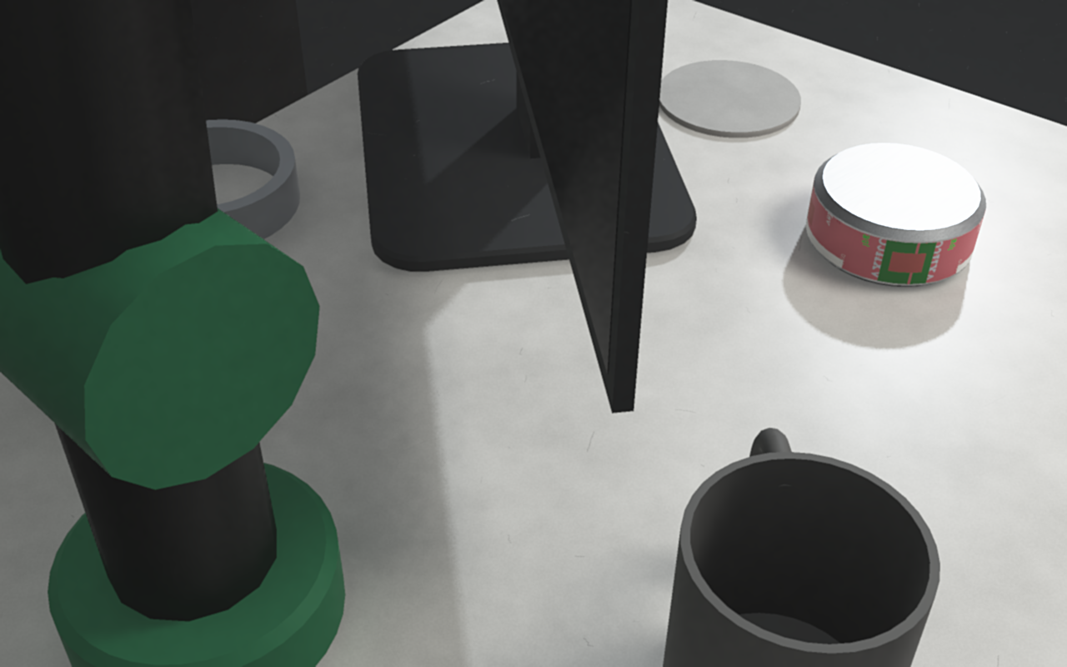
[request] the depth at the mug seen at (x=799, y=566)?
[reply] Roughly 440 millimetres.
[request] Need the closer of point (x=162, y=437) and the can seen at (x=895, y=214) to the camera.
[reply] point (x=162, y=437)
[request] Is point (x=515, y=166) less than 1100 millimetres from the camera?
[reply] Yep.
[request] Please report the distance between the lens and point (x=274, y=422).
[reply] Approximately 375 millimetres.
